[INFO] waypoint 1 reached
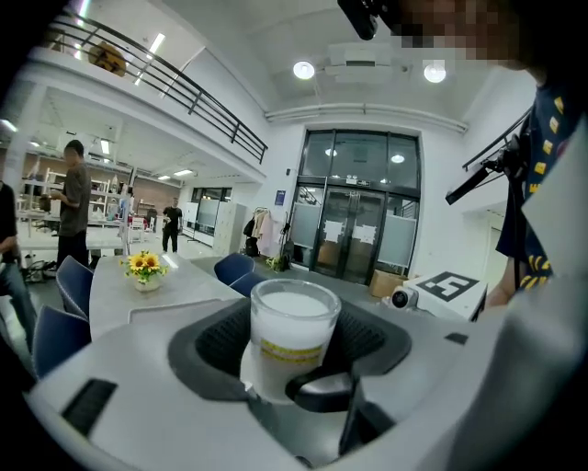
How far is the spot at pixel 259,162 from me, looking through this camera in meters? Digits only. 4.18
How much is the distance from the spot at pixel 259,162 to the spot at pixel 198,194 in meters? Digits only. 4.05
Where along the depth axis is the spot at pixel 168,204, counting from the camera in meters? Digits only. 5.35
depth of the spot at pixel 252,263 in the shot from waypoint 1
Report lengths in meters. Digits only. 1.11
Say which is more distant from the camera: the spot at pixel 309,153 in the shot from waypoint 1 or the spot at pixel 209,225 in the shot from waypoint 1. spot at pixel 209,225 in the shot from waypoint 1
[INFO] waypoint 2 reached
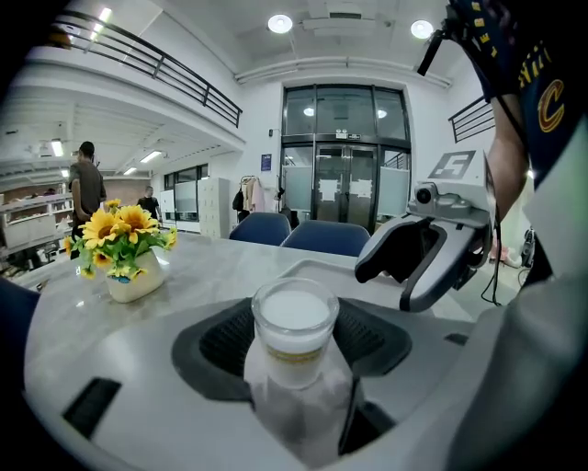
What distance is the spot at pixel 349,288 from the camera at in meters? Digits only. 0.25
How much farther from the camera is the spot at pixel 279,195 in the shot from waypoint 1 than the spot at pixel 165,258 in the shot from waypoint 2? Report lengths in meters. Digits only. 3.71
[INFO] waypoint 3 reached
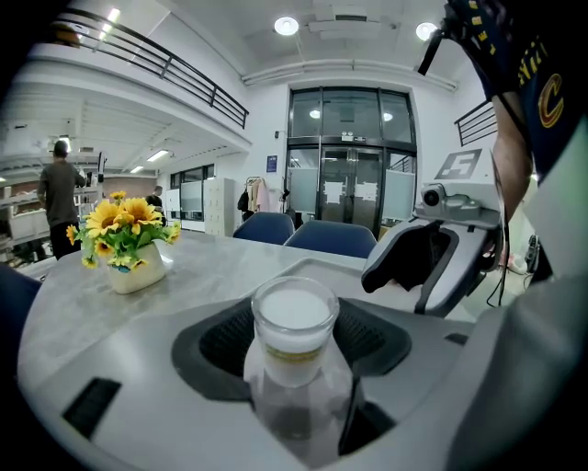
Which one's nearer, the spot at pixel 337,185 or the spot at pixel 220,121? spot at pixel 220,121
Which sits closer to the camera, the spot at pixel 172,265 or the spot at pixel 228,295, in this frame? spot at pixel 228,295
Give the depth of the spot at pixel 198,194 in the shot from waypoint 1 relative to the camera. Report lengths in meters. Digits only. 6.00
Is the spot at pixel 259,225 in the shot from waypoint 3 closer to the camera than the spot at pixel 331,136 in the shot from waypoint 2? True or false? true
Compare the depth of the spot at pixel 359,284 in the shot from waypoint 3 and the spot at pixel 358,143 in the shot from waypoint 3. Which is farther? spot at pixel 358,143 in the shot from waypoint 3
